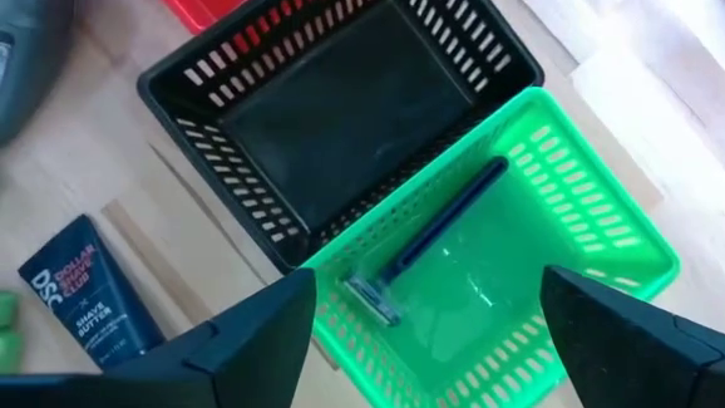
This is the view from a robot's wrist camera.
The dark navy tube would vanish from the frame earliest under a pan in which direction, left or right?
=> Right.
Turn this picture through a half turn: is the dark navy tube then on the right or left of it?
=> Right.
